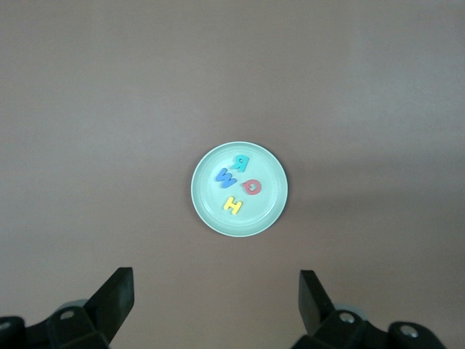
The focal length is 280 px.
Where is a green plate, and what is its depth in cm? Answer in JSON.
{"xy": [241, 171], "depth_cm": 60.0}
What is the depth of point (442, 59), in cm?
57.7
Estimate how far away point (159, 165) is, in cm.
60.8
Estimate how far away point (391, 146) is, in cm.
59.7
